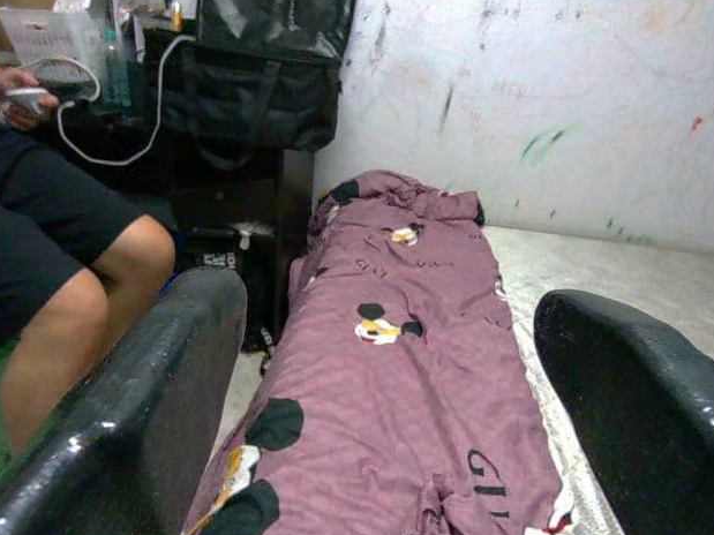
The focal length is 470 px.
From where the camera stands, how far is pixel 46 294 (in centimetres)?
69.2

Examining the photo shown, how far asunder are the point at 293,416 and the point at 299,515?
0.162m

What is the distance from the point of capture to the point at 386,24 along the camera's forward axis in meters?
1.342

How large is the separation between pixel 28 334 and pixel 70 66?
876 millimetres

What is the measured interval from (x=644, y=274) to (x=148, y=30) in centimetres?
138.0

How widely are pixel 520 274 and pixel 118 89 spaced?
116.8cm

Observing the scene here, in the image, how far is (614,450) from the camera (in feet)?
0.244

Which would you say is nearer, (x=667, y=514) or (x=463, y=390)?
(x=667, y=514)

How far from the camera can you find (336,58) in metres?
1.213

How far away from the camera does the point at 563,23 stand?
129.7cm

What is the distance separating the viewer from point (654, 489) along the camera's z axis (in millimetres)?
65

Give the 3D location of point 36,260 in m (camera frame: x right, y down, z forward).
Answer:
(-0.477, -0.011, 0.704)

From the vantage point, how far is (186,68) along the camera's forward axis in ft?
3.404

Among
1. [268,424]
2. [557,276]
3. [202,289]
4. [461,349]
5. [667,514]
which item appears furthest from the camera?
[557,276]

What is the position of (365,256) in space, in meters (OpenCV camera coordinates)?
(0.019, -0.026, 1.105)

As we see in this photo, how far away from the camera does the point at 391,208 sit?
1386 millimetres

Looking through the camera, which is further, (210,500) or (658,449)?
(210,500)

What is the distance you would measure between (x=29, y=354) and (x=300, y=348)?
0.398 metres

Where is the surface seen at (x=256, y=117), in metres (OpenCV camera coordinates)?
(-0.227, -0.340, 1.065)

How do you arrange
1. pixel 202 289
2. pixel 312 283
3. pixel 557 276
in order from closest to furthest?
pixel 202 289
pixel 312 283
pixel 557 276

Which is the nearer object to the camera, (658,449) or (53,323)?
(658,449)

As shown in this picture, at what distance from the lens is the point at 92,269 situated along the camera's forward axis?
34.39 inches

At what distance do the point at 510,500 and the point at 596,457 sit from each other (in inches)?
20.48
